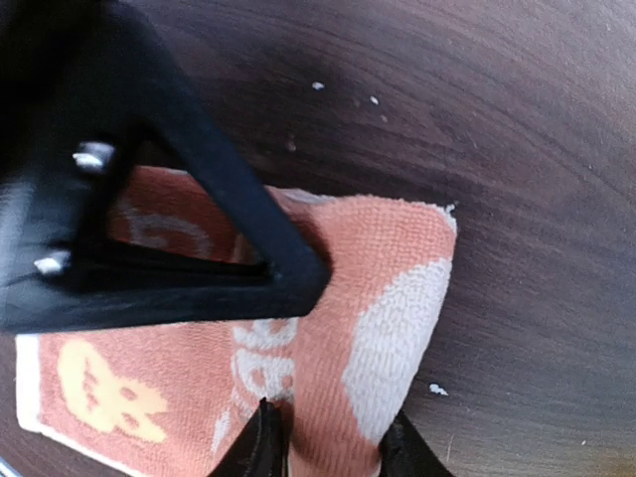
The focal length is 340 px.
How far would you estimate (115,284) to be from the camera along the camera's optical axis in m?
0.060

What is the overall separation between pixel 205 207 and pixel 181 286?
42 millimetres

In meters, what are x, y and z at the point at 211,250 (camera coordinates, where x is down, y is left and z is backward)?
(0.005, 0.036, -0.105)

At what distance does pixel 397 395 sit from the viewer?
0.077 m

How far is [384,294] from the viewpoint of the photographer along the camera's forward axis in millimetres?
80

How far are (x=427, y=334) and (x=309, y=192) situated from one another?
0.062m

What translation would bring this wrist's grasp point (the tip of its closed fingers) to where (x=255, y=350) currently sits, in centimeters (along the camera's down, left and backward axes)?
(-2.0, 2.2, -0.6)

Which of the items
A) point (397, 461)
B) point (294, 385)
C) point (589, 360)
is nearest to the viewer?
point (397, 461)

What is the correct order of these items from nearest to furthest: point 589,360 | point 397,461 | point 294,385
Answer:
1. point 397,461
2. point 294,385
3. point 589,360

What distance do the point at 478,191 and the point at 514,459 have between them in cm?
12.5

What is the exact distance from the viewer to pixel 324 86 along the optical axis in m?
0.118

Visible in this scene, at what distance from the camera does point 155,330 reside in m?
0.104

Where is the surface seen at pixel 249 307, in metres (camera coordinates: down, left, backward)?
(0.017, 0.017, -0.077)

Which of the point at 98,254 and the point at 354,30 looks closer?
the point at 98,254

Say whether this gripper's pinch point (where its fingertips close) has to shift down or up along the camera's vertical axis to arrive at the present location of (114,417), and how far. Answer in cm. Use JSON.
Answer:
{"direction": "down", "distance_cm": 1.8}

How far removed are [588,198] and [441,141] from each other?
7.5 cm

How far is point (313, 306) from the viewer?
0.088m

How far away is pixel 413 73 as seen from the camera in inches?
4.61

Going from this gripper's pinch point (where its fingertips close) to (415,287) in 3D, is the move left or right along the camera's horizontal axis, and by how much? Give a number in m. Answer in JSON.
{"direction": "right", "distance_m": 0.021}

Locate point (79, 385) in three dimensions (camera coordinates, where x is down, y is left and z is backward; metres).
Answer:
(0.061, 0.100, -0.104)

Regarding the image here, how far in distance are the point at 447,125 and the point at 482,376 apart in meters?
0.099

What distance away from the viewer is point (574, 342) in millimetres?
116

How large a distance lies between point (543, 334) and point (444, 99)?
10.4cm

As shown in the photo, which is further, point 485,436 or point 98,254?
point 485,436

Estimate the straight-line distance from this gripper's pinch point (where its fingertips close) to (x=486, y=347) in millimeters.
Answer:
68

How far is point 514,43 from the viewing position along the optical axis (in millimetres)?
116
